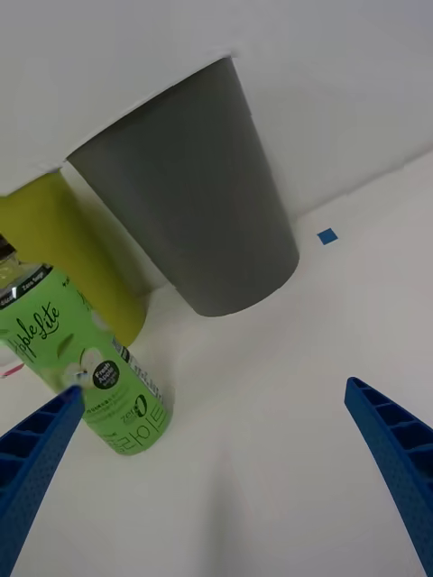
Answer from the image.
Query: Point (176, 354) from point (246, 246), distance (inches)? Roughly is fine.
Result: About 6 in apart.
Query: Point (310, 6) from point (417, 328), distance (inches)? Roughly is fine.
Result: About 16 in apart.
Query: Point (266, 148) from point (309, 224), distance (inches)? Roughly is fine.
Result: About 5 in apart.
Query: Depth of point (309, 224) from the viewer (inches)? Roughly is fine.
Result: Maybe 20 in.
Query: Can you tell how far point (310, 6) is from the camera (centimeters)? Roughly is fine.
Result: Depth: 42 cm.
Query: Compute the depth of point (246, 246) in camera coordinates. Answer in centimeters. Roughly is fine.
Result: Its depth is about 37 cm.
